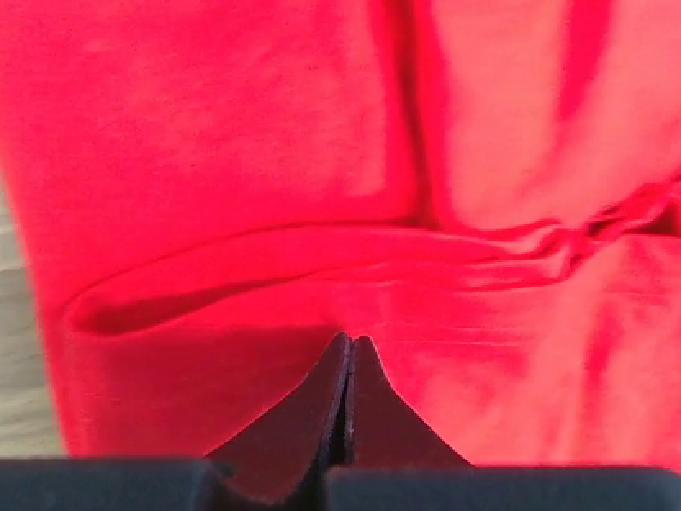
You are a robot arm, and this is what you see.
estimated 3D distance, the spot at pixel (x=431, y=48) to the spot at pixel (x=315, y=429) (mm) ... 84
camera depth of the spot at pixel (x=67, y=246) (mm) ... 122
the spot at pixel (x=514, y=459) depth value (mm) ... 187
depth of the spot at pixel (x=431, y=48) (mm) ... 134
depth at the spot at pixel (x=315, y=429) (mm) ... 89
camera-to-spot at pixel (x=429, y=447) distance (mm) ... 81
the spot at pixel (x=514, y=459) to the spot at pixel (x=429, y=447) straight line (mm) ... 119
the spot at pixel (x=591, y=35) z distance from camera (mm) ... 149
